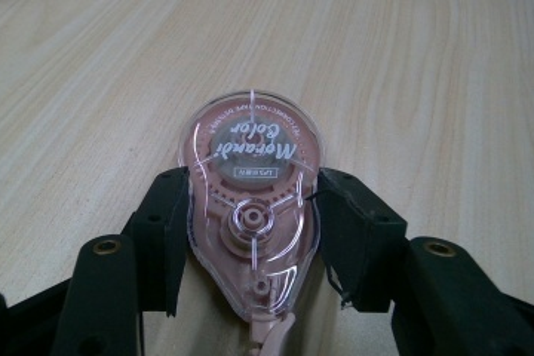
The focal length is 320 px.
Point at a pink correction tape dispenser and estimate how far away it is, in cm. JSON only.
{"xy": [249, 144], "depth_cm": 9.5}
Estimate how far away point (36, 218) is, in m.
0.114
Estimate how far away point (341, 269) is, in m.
0.081
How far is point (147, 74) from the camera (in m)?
0.152
